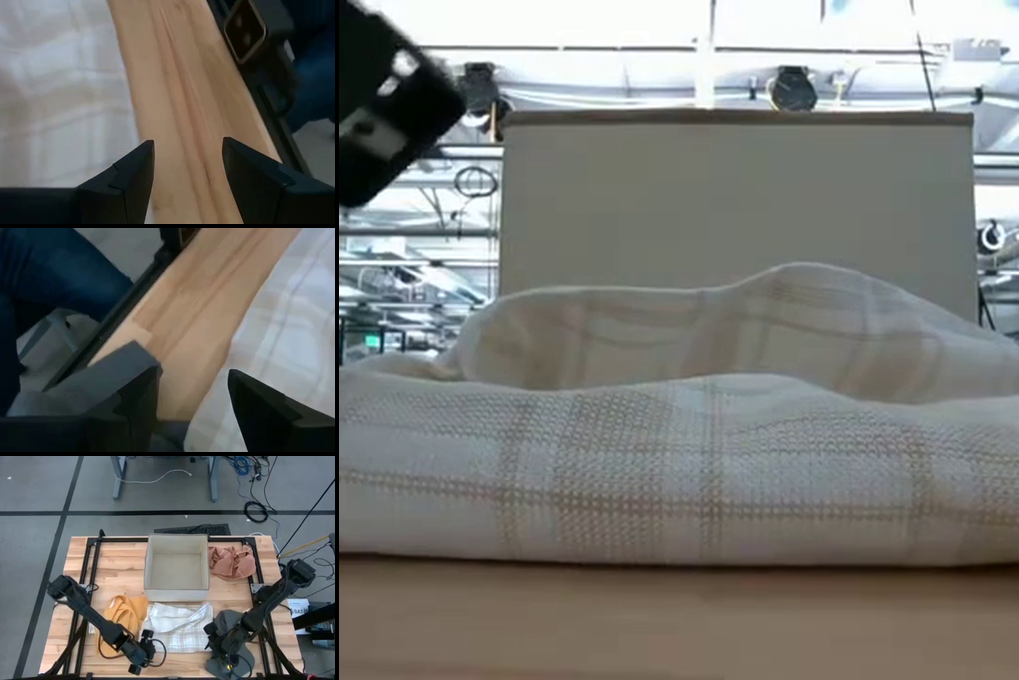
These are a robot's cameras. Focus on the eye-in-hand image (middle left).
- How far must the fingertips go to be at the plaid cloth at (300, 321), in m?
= 0.139
